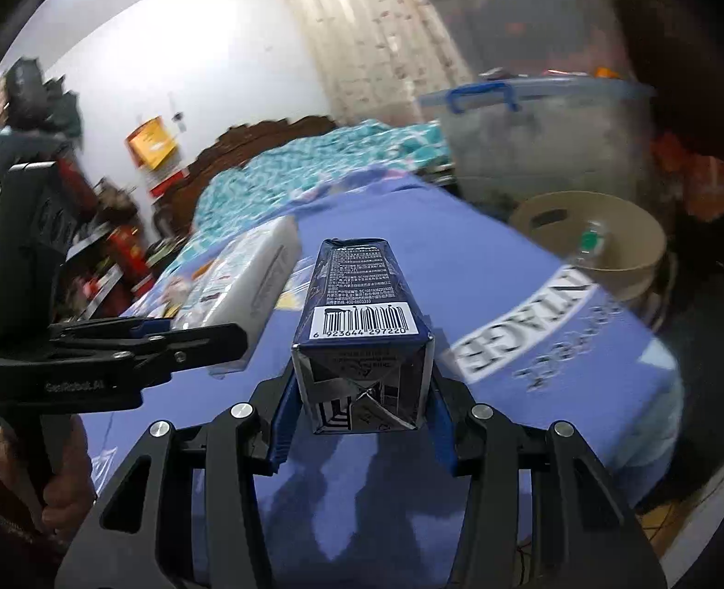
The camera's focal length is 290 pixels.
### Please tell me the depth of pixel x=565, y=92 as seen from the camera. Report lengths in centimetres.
24.4 cm

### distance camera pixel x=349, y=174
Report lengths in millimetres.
655 mm

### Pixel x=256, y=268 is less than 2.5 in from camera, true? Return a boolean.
false

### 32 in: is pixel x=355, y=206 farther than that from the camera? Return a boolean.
false

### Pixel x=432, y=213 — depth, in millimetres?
375 mm

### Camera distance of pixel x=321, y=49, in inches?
68.6 in

